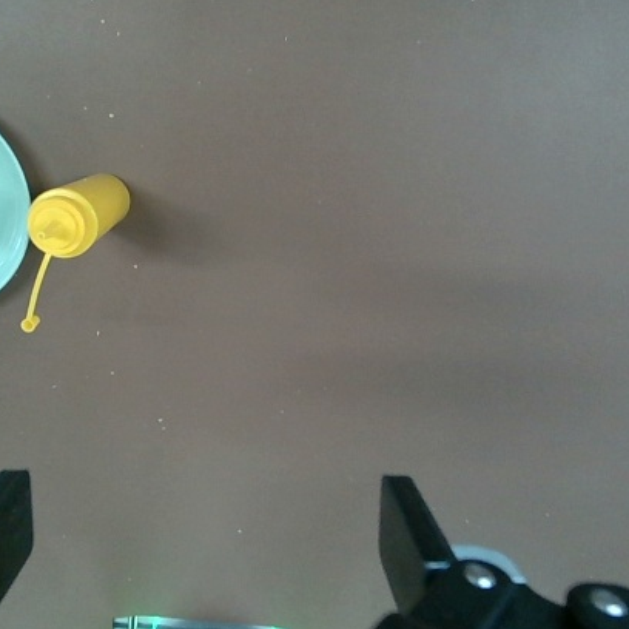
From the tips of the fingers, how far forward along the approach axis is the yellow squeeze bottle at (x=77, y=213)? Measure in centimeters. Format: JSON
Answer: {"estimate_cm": 23.5}
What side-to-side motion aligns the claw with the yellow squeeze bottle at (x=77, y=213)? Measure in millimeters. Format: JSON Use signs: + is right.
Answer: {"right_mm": -99}
